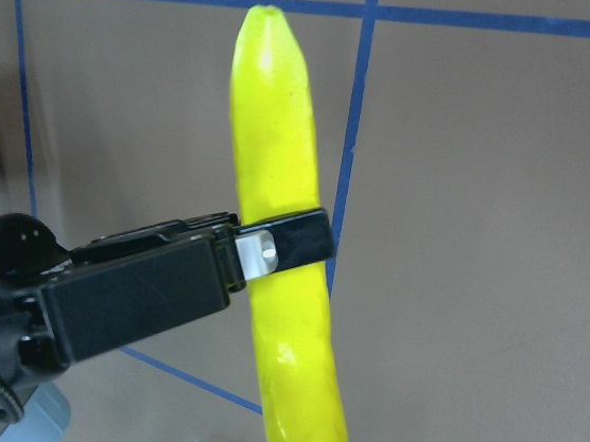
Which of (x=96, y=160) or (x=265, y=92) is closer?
(x=265, y=92)

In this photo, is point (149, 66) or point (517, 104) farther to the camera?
point (149, 66)

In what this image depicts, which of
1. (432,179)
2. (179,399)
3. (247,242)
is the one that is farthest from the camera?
(179,399)

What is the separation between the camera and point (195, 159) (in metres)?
0.482

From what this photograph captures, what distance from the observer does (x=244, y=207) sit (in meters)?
0.214

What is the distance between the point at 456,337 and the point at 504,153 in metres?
0.156

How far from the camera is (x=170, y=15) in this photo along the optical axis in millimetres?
455

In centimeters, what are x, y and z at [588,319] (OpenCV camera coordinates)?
(21.6, 7.3, 35.7)

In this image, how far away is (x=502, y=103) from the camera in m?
0.349

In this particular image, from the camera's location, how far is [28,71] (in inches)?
22.03

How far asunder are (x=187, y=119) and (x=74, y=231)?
22.8cm

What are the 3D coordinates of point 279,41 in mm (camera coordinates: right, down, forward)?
(-6, -72, 198)

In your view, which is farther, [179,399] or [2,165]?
[2,165]

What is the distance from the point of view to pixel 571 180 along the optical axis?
1.118 ft

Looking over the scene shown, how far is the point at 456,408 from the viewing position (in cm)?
42.2

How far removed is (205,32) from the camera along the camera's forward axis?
44.3 centimetres

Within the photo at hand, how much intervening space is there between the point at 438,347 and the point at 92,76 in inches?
17.14

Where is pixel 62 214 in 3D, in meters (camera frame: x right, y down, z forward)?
(-0.282, -0.008, 0.594)

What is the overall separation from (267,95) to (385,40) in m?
0.209

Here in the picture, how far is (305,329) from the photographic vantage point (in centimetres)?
21.1

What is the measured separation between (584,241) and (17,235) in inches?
13.81

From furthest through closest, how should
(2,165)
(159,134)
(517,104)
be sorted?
1. (2,165)
2. (159,134)
3. (517,104)

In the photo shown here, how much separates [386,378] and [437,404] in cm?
4.8
